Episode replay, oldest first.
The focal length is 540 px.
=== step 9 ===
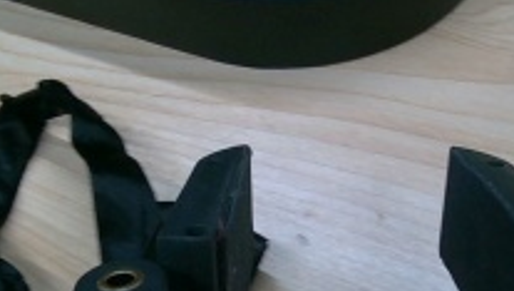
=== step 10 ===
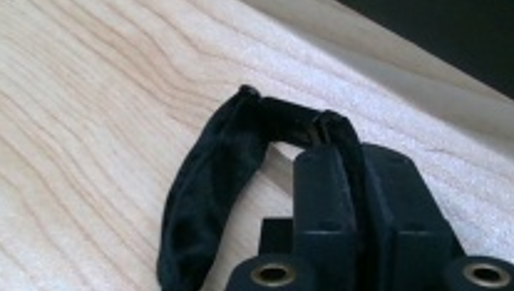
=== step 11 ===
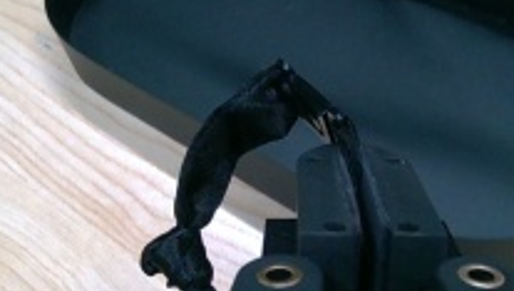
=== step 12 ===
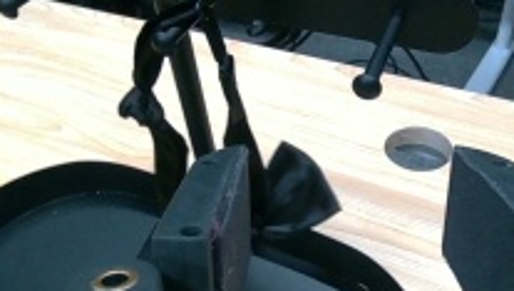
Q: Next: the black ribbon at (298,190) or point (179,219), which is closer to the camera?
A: point (179,219)
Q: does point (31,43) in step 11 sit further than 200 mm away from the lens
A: yes
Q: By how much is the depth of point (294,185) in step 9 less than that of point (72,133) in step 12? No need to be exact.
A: 294 mm
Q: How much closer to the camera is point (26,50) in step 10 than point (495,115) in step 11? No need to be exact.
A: 75 mm
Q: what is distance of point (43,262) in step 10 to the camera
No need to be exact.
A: 124 mm
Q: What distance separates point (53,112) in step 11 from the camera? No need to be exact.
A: 267 mm
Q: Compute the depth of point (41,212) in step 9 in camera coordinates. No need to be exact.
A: 168 mm
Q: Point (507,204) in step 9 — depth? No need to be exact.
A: 76 mm
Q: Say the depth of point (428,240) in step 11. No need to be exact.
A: 75 mm
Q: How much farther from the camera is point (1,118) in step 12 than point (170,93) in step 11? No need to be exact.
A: 215 mm
